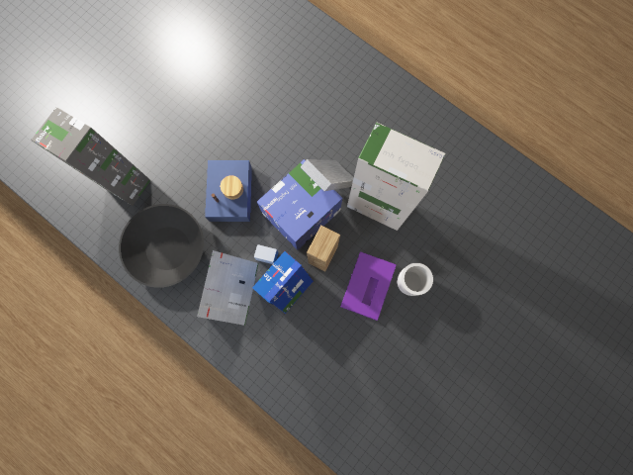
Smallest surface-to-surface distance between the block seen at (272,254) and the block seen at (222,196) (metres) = 0.048m
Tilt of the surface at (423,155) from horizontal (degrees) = 0 deg
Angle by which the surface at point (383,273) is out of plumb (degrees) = 90 deg
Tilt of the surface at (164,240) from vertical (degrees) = 90 deg
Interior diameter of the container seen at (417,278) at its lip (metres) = 0.039m
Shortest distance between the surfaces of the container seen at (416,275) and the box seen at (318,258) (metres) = 0.106m
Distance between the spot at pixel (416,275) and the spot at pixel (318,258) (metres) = 0.189m
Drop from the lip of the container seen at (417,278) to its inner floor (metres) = 0.051m
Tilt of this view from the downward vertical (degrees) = 11 deg
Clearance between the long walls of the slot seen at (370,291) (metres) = 0.014m
